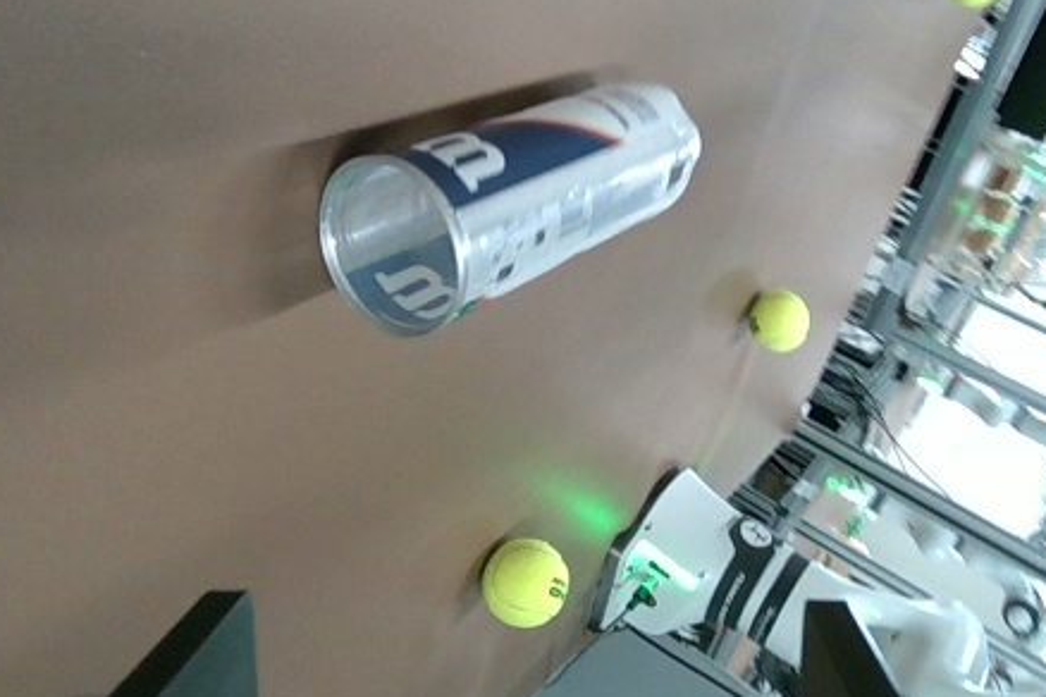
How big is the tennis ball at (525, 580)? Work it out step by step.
Physical size ≈ 6.5 cm
Opposite edges: (525, 540), (525, 626)
Size in pixels = 626 − 540 = 86 px
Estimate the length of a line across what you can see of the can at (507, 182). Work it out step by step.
Physical size ≈ 6.9 cm
Opposite edges: (490, 123), (535, 277)
Size in pixels = √((535 − 490)² + (277 − 123)²) = 160 px
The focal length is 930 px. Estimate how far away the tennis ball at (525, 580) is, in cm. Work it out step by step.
Distance from the camera = focal length × physical size ÷ size in pixels = 930 × 6.5 ÷ 86 = 70.3 cm
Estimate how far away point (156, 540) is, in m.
0.379
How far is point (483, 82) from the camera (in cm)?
42.8
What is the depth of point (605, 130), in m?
0.439
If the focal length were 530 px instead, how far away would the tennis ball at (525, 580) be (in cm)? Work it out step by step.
Distance from the camera = focal length × physical size ÷ size in pixels = 530 × 6.5 ÷ 86 = 40.1 cm
